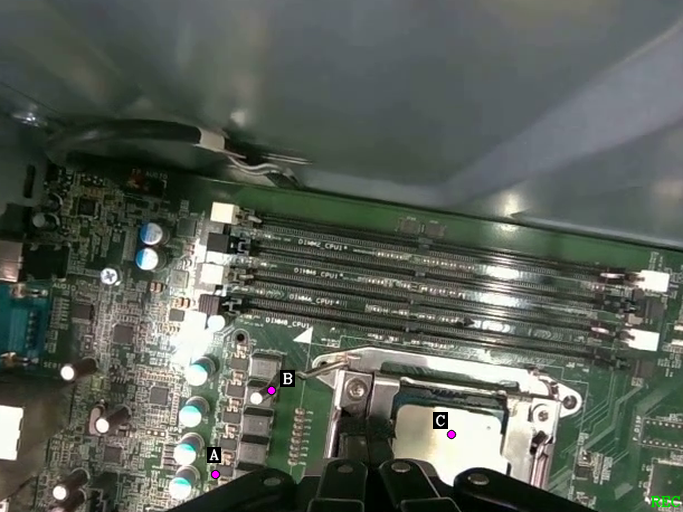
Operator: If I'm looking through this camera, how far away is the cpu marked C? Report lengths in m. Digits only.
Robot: 0.159
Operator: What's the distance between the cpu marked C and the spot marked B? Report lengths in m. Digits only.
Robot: 0.067
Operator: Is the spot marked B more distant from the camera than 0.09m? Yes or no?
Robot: Yes
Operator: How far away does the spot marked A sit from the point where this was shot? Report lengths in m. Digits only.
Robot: 0.163
